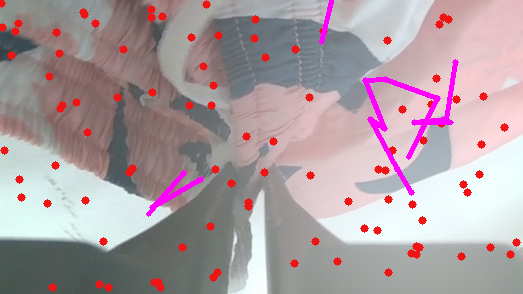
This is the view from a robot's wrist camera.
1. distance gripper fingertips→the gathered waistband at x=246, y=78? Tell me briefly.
Estimated at 5.1 cm.
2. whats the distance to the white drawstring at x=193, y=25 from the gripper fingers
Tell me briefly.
My estimate: 6.5 cm.
